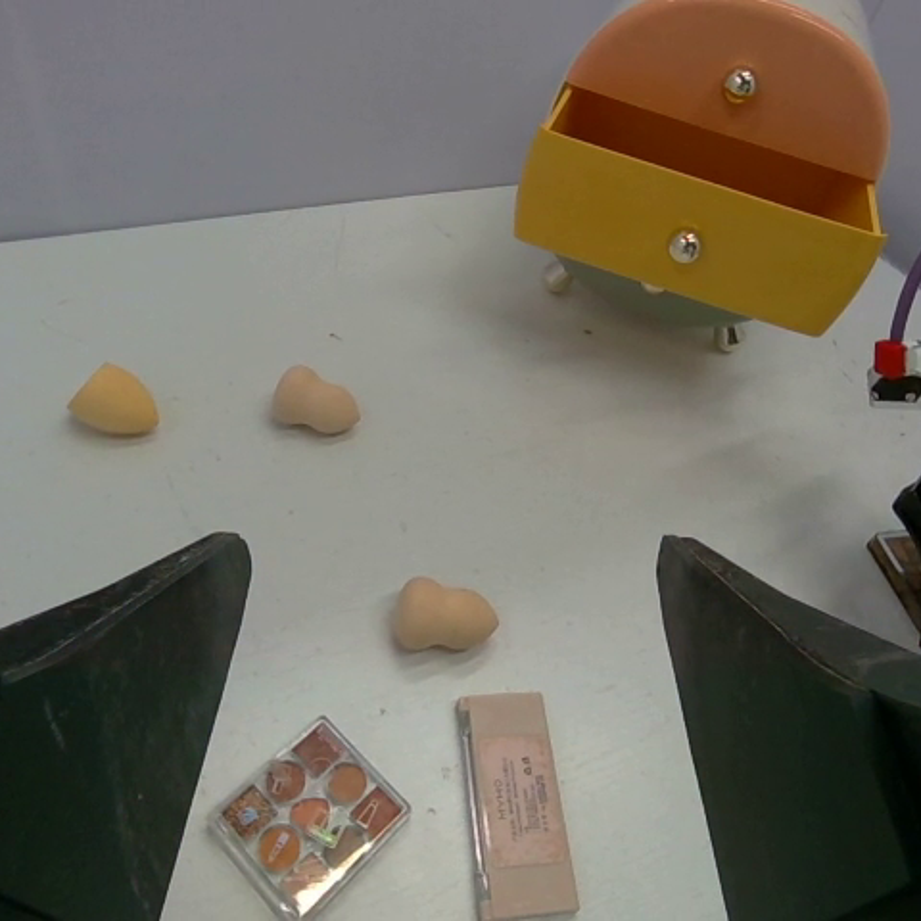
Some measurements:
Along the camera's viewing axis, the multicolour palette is 35 centimeters out.
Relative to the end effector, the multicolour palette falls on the left.
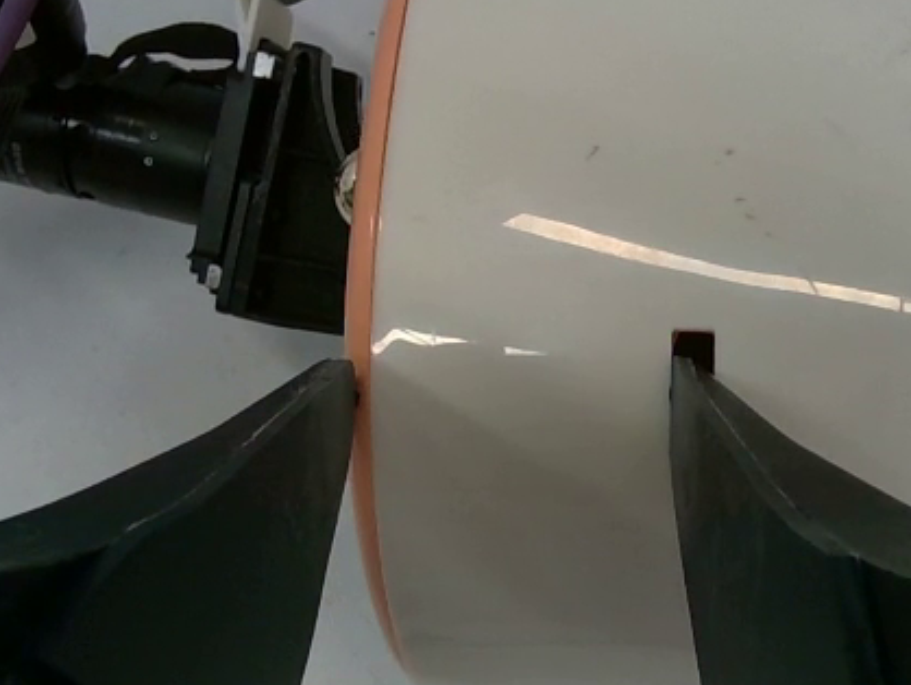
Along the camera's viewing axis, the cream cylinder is 15 centimeters out.
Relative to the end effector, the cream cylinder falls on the right.
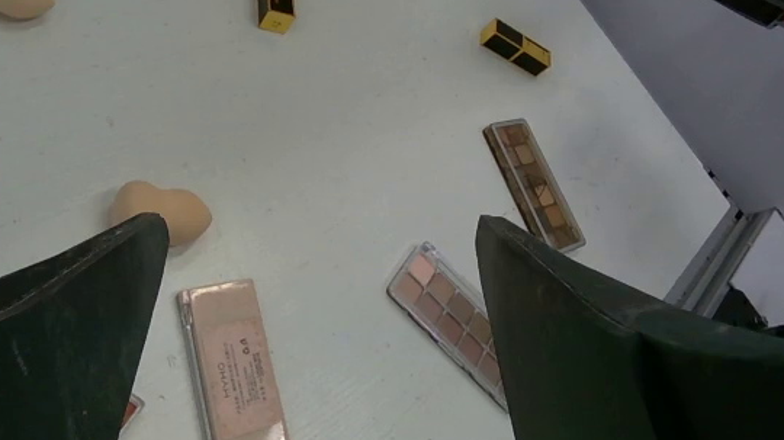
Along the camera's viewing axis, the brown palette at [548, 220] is 51 centimeters out.
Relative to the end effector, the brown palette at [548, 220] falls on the right.
